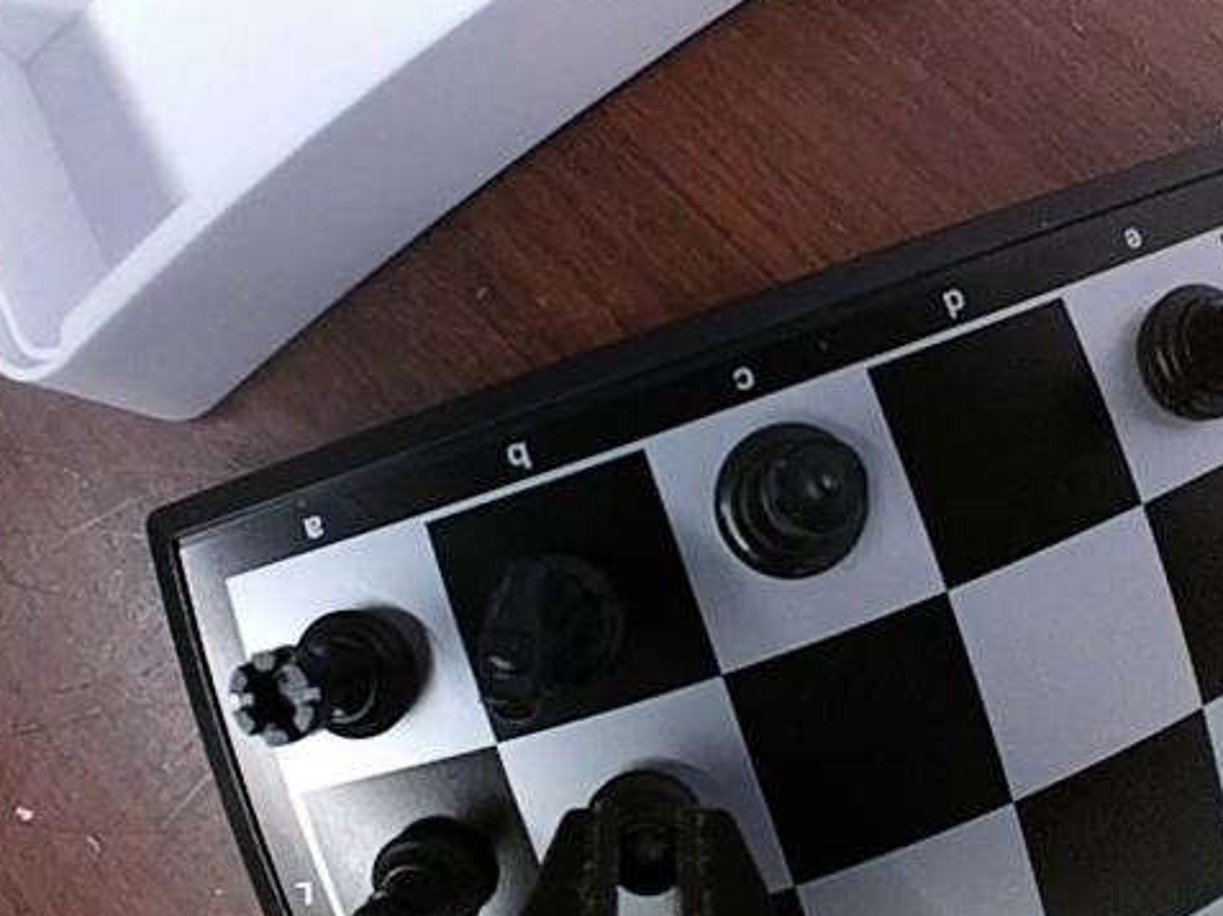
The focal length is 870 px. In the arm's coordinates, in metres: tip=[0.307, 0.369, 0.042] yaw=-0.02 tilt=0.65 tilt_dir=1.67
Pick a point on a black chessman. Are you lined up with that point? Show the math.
Black chessman: pixel (1201, 347)
Spot straight below the gripper: (645, 850)
Error right in the picture ≈ 0.077 m
Error up in the picture ≈ 0.059 m
Picture right, in the arm's axes = (cos(yaw), sin(yaw)) = (cos(-0.02), sin(-0.02)) = (1.000, -0.020)
Picture up, in the arm's axes = (-sin(yaw), cos(yaw)) = (0.020, 1.000)
Move = error right * picture right + error up * picture up = 0.077 * (1.000, -0.020) + 0.059 * (0.020, 1.000) = (0.078, 0.057) m
Target = tip + move = (0.307, 0.369) + (0.078, 0.057) = (0.385, 0.426) m
Distance to move = sqrt(0.078^2 + 0.057^2) = 0.097 m
Lined up (within 0.02 m)? 0.097 >= 0.02, so no
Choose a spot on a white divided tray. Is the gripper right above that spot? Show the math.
White divided tray: pixel (306, 1)
Spot straight below the gripper: (645, 850)
Error right in the picture ≈ -0.065 m
Error up in the picture ≈ 0.140 m
Picture right, in the arm's axes = (cos(yaw), sin(yaw)) = (cos(-0.02), sin(-0.02)) = (1.000, -0.020)
Picture up, in the arm's axes = (-sin(yaw), cos(yaw)) = (0.020, 1.000)
Move = error right * picture right + error up * picture up = -0.065 * (1.000, -0.020) + 0.140 * (0.020, 1.000) = (-0.062, 0.141) m
Target = tip + move = (0.307, 0.369) + (-0.062, 0.141) = (0.245, 0.510) m
Distance to move = sqrt((-0.062)^2 + 0.141^2) = 0.154 m
Lined up (within 0.02 m)? 0.154 >= 0.02, so no
